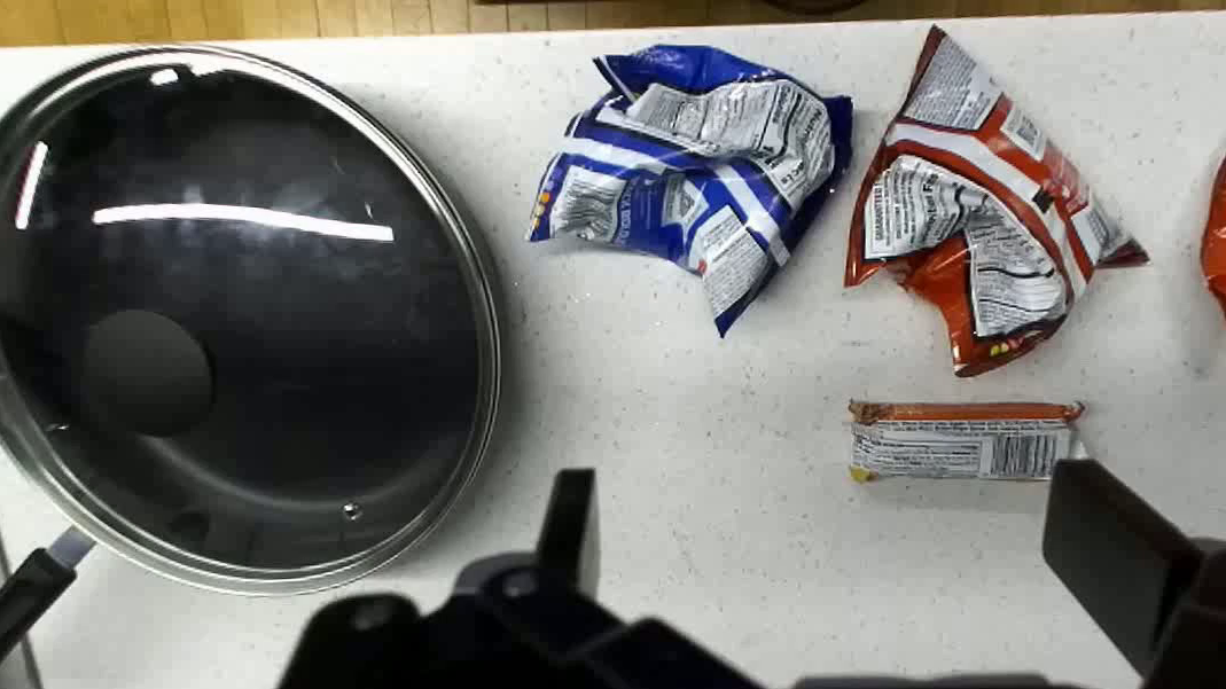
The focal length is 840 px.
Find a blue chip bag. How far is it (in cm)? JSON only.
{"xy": [704, 161], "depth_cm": 39.5}
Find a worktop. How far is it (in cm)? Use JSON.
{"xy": [681, 419], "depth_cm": 47.7}
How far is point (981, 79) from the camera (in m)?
0.402
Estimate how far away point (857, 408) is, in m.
0.458
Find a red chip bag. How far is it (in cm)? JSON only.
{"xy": [986, 213], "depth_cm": 39.0}
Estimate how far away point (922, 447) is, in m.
0.445
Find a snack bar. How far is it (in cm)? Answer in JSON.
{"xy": [962, 443], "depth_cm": 44.2}
